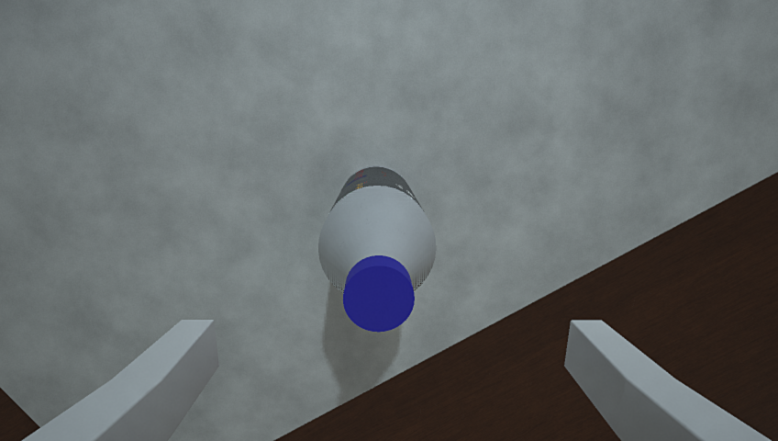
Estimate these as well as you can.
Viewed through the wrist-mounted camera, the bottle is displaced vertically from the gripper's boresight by 14 mm up.
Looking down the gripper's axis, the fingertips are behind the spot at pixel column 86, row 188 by 254 mm.
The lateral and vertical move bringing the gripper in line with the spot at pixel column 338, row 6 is 41 mm to the left and 167 mm up.
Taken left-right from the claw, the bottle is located 5 mm to the left.
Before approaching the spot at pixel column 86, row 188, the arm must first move 284 mm to the left and 8 mm up.
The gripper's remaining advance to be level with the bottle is 74 mm.
